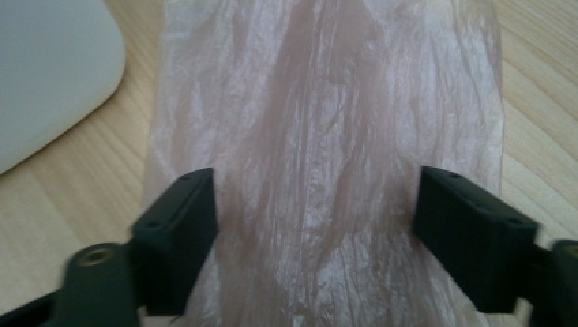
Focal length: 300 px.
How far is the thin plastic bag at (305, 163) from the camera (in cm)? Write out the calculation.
Actual size ≈ 13.2 cm
Edge pixels: (147, 163), (500, 163)
Size in the image = 500 − 147 = 353 px
Depth = focal length × actual size / size in the image = 300 × 13.2 / 353 = 11.2 cm
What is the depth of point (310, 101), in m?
0.116
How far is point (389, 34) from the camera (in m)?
0.123
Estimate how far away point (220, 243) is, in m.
0.104
